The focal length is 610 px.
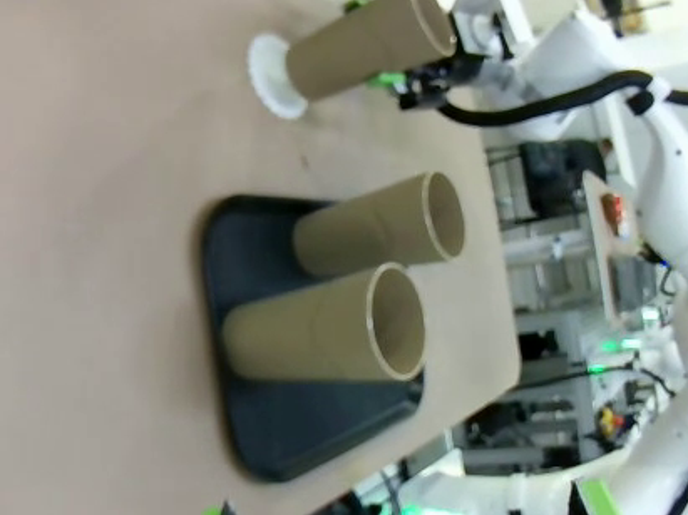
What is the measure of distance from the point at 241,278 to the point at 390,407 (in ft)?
0.888

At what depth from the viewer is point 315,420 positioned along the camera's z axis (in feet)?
1.935

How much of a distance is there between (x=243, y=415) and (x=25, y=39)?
35.5 centimetres

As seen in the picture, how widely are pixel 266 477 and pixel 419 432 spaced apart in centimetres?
30.0

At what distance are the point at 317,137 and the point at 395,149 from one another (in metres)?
0.187

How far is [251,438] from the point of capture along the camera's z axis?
20.27 inches

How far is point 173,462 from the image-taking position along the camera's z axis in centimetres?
44.3

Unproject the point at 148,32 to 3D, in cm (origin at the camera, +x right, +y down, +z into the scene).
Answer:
(-17.3, -20.0, 49.7)

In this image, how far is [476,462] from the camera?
8.592ft

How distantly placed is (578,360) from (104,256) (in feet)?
6.999

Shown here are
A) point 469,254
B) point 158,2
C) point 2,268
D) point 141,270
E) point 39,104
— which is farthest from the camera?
point 469,254

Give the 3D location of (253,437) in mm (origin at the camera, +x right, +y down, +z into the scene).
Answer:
(-80, 157, 515)

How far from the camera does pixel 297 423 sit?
1.862 ft

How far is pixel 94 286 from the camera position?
16.42 inches

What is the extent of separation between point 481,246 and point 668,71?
3.139 metres

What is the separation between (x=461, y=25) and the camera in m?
0.625

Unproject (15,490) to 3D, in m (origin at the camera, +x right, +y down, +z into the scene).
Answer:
(-0.212, 0.147, 0.332)

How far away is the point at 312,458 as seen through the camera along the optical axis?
56.7 centimetres

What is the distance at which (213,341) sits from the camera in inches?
19.83

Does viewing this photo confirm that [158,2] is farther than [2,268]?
Yes

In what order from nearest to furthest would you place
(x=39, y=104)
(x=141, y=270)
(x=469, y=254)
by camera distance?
(x=39, y=104) < (x=141, y=270) < (x=469, y=254)

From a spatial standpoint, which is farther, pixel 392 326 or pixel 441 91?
pixel 441 91

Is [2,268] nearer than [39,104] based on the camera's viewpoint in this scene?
Yes
